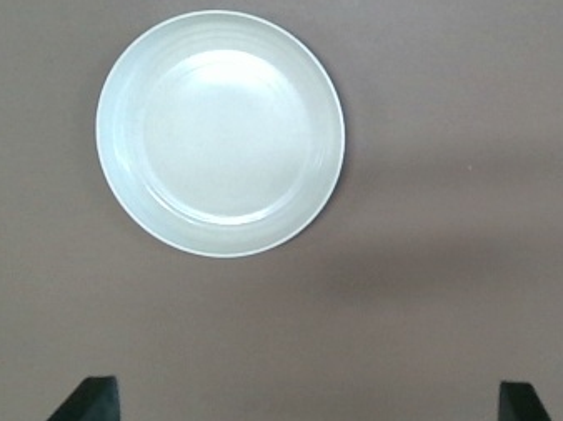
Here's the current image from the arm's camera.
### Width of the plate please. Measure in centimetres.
Around 19.8 cm across.

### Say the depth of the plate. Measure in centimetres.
I'd say 53.3 cm.

